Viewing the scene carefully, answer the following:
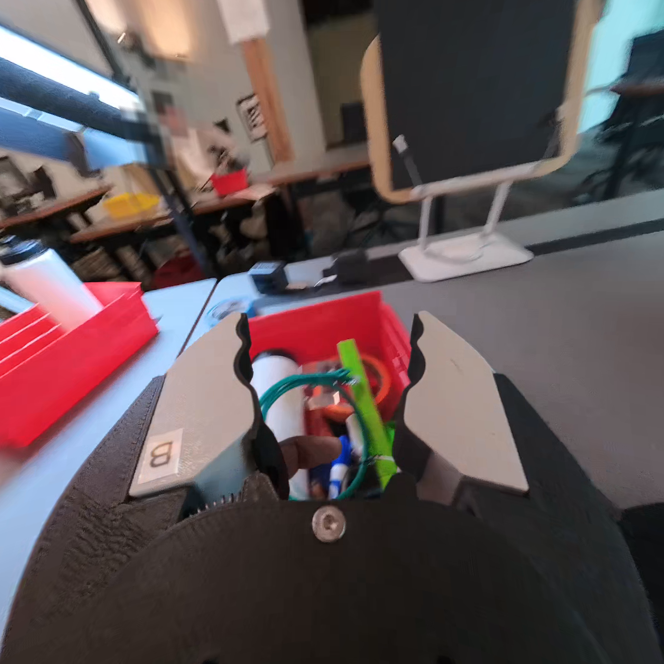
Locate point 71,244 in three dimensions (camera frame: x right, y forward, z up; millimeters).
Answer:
(-1701, 1821, 573)

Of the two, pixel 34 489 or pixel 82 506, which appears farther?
pixel 34 489

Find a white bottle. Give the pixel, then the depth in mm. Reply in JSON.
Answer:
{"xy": [46, 284], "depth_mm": 484}

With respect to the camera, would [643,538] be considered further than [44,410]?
No

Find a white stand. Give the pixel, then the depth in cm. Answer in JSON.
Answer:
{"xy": [466, 257], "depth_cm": 58.1}

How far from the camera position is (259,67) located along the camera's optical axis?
6.695 feet

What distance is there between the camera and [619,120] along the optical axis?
6.835 ft

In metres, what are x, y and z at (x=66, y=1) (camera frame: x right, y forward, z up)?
(-2.885, 3.027, 3.591)

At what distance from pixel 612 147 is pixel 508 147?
4.469m

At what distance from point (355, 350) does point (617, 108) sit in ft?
10.427

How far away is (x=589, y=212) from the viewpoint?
65.8 centimetres

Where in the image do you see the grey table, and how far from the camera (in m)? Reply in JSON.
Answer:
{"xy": [574, 341], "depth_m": 0.371}

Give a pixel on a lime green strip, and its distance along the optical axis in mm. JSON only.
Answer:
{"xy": [362, 398], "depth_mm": 302}

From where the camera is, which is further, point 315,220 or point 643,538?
point 315,220

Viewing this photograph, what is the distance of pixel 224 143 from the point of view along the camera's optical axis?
1.791 metres

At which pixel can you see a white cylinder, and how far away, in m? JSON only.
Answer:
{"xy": [282, 418], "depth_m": 0.281}

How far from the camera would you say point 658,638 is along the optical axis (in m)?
0.167

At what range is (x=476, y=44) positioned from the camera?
413mm

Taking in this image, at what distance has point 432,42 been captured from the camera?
0.413 m

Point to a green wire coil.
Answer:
(305, 388)

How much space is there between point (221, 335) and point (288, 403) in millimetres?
207

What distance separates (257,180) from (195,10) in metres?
5.869

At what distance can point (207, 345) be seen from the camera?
0.329 ft
